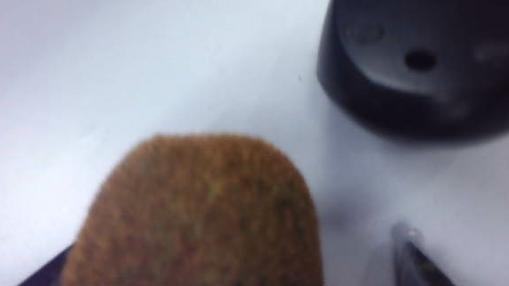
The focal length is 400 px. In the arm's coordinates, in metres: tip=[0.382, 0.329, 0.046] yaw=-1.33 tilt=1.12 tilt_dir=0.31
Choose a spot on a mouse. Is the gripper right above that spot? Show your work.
Mouse: at (439, 44)
Where the gripper would land: (257, 261)
Error right in the picture ≈ 0.046 m
Error up in the picture ≈ 0.035 m
Picture right, in the arm's axes = (cos(yaw), sin(yaw)) = (cos(-1.33), sin(-1.33)) = (0.238, -0.971)
Picture up, in the arm's axes = (-sin(yaw), cos(yaw)) = (0.971, 0.238)
Move = error right · picture right + error up · picture up = 0.046 · (0.238, -0.971) + 0.035 · (0.971, 0.238) = (0.045, -0.036) m
New position = tip + move = (0.382, 0.329) + (0.045, -0.036) = (0.427, 0.293) m
Length of the move = √(0.045² + (-0.036)²) = 0.058 m
Lined up (within 0.02 m)? 0.058 ≥ 0.02, so no
